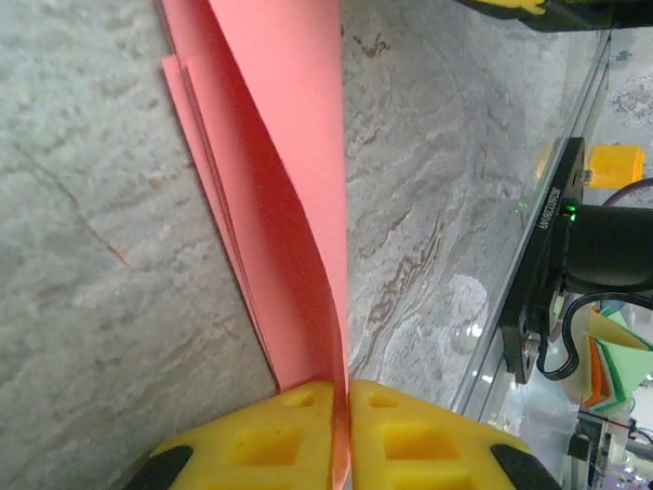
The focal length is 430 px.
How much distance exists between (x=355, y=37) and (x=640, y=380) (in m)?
0.716

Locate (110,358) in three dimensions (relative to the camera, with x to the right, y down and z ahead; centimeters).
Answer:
(-3.1, 1.6, 6.1)

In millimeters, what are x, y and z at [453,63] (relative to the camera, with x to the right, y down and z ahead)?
(43, -61, 141)

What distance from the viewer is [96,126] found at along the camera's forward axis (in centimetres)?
5.6

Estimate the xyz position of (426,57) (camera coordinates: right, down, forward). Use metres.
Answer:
(0.030, -0.056, 0.126)

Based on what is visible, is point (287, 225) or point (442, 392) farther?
point (442, 392)

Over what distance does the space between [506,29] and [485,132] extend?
0.048m

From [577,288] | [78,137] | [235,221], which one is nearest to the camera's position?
[78,137]

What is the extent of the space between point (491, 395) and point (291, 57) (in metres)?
0.221

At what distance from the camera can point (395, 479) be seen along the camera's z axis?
0.186 ft

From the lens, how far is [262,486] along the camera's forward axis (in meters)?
0.058

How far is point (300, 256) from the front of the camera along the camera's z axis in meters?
0.086

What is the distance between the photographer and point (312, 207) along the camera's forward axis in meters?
0.086

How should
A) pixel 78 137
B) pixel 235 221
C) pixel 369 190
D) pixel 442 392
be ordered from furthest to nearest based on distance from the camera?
1. pixel 442 392
2. pixel 369 190
3. pixel 235 221
4. pixel 78 137

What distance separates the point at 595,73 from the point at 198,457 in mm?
479

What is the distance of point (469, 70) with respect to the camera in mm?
153

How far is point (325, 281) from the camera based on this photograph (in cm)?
9.1

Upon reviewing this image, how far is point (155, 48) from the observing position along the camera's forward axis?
60 mm

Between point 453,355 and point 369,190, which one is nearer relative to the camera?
point 369,190

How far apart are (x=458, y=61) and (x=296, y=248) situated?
101 millimetres

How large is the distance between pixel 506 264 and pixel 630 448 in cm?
409.0

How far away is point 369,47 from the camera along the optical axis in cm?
10.1

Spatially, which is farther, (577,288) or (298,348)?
(577,288)
